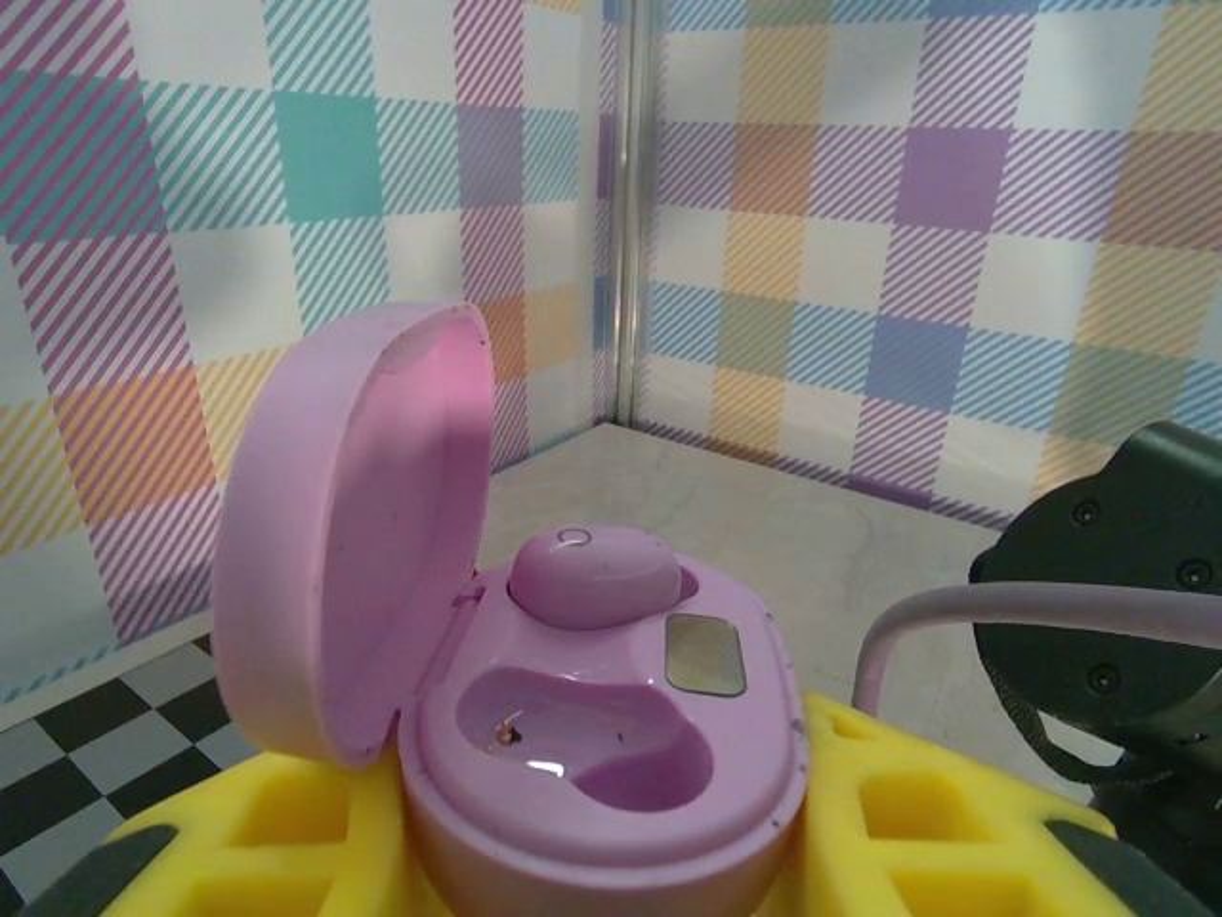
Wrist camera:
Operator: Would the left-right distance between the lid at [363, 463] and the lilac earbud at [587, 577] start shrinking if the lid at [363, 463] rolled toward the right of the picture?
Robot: yes
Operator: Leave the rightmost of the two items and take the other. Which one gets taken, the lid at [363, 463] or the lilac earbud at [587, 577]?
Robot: the lid
